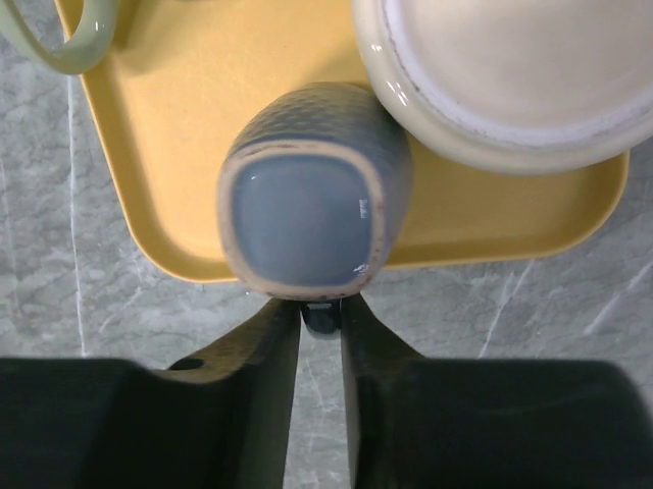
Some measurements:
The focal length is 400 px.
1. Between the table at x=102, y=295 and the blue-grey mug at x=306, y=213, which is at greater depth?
the table
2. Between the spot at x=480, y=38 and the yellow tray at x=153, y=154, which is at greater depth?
the yellow tray at x=153, y=154
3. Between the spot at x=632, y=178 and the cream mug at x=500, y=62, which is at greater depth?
the spot at x=632, y=178
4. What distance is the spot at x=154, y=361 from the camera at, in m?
0.242 m
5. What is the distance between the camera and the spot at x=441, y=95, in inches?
3.5 in
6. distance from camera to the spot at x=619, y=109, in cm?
8.4 cm
